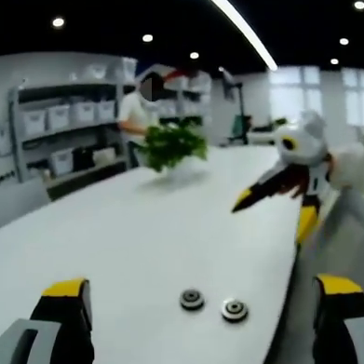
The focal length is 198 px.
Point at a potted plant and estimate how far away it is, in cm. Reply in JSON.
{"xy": [172, 146], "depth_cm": 92.4}
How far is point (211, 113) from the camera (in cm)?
508.6
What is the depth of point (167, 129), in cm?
95.2
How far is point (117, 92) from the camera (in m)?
2.301
